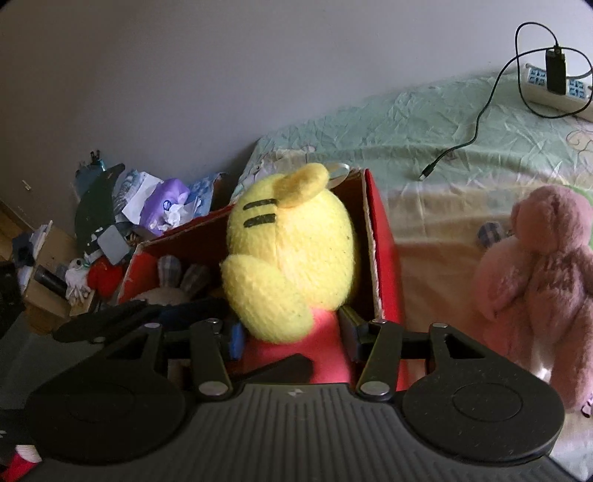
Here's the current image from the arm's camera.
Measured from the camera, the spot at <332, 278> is 123 mm away.
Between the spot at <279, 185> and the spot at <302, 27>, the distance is 460 mm.
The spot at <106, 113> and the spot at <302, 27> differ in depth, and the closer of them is the spot at <302, 27>.
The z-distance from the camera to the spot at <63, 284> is 684 mm.
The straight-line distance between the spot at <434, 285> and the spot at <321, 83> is 448 mm.
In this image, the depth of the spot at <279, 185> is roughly 126 mm.
